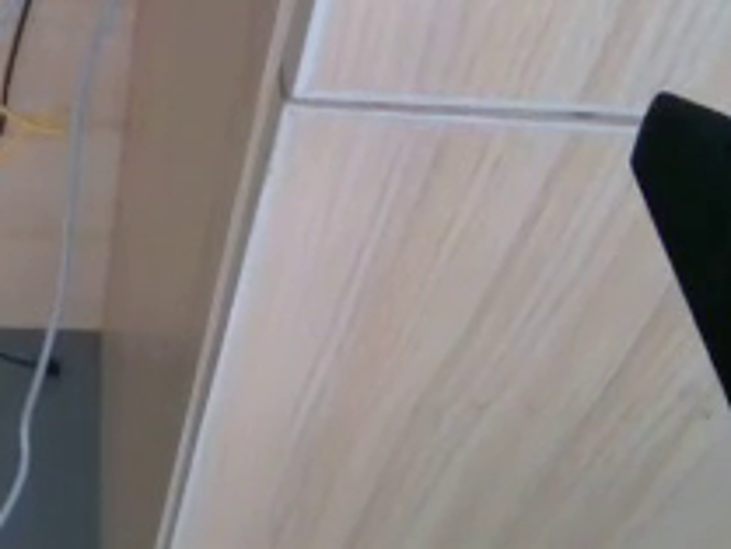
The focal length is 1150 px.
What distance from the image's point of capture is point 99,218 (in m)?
1.14

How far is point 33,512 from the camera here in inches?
45.72

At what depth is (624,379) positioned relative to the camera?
15.42 inches

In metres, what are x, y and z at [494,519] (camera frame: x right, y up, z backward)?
(0.046, -0.093, -0.474)

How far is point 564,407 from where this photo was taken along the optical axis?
0.40 metres

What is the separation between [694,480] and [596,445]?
1.95 inches

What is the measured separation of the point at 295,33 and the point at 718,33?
91mm

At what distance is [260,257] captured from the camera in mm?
324

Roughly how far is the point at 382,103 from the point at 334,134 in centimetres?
1.5

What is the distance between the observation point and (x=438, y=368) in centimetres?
38.0

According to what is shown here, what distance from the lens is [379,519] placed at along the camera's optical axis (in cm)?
47.0

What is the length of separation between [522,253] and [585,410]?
0.09 metres

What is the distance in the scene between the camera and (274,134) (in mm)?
293

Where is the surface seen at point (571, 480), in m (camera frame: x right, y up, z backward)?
(0.070, -0.074, -0.450)

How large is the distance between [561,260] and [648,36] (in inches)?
3.31

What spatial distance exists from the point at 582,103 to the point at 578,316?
0.09 meters

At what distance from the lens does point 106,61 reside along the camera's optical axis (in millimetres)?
983

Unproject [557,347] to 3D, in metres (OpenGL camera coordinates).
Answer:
(0.055, -0.022, -0.374)
